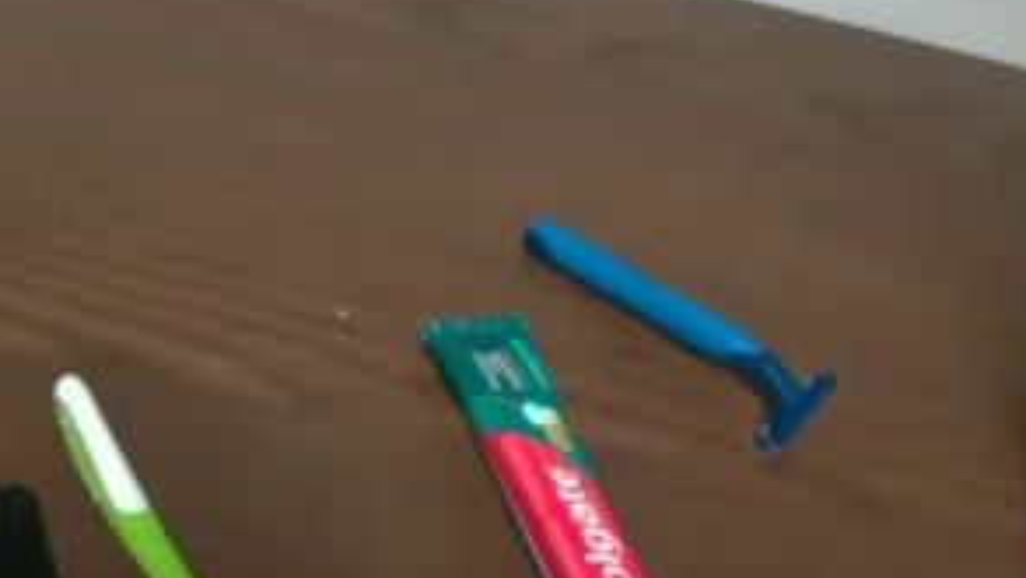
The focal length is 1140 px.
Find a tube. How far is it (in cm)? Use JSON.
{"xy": [481, 345], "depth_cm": 33.5}
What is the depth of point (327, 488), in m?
0.294
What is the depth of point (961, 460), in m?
0.363
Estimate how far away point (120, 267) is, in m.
0.342
